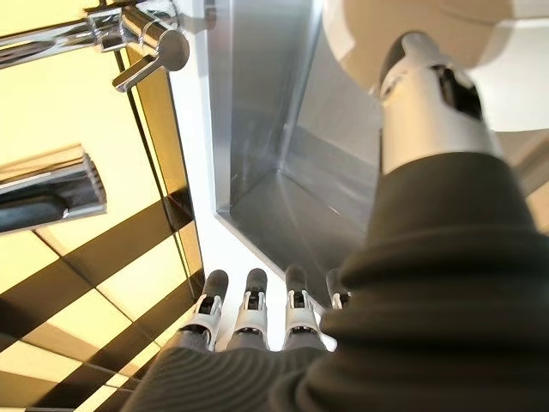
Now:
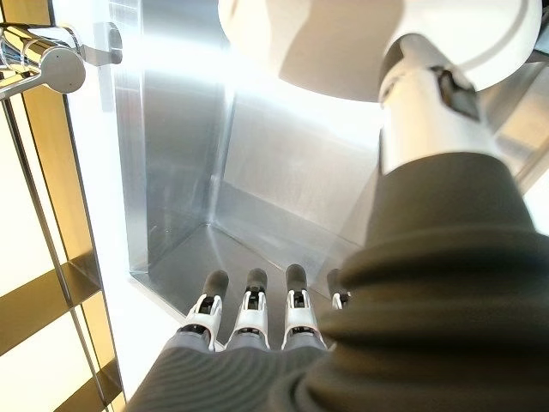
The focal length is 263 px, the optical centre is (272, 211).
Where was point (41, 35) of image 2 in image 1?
[147, 9]
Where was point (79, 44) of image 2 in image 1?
[178, 11]
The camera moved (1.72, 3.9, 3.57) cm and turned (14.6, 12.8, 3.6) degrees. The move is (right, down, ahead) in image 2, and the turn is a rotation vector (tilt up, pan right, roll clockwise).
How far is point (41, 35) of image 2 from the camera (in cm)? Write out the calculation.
In image 1: (147, 9)
Lens distortion: small
Corrected for the turn = (147, 9) rotated by (-14.6, -12.8, -3.6) degrees = (81, 90)
Shift in y = 90 − 35 = 55 px
Pixels from centre = 90 − 211 = -121 px
Depth = (focal length × move down − pixels from centre × move ahead) ÷ shift = (263 × 3.9 − (-121) × 3.57) ÷ 55 = (1025.7 − (-431.97)) ÷ 55 = 1457.67 ÷ 55 = 26.5 cm
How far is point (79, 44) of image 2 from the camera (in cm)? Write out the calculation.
In image 1: (178, 11)
Lens distortion: small
Corrected for the turn = (178, 11) rotated by (-14.6, -12.8, -3.6) degrees = (114, 94)
Shift in y = 94 − 44 = 50 px
Pixels from centre = 94 − 211 = -117 px
Depth = (focal length × move down − pixels from centre × move ahead) ÷ shift = (263 × 3.9 − (-117) × 3.57) ÷ 50 = (1025.7 − (-417.69)) ÷ 50 = 1443.39 ÷ 50 = 28.9 cm
